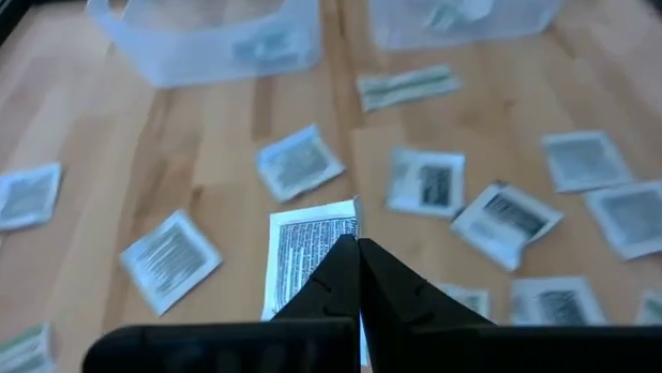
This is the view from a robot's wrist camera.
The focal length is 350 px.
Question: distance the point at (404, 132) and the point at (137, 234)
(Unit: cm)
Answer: 22.2

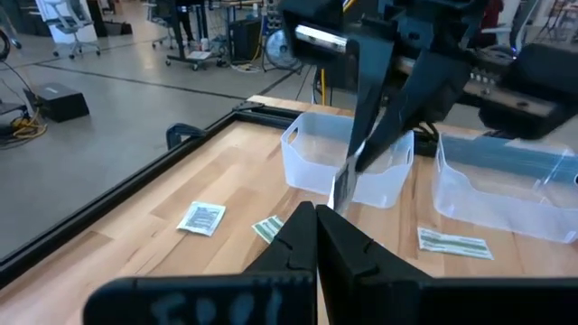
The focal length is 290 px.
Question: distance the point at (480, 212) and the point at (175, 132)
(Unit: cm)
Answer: 54.2

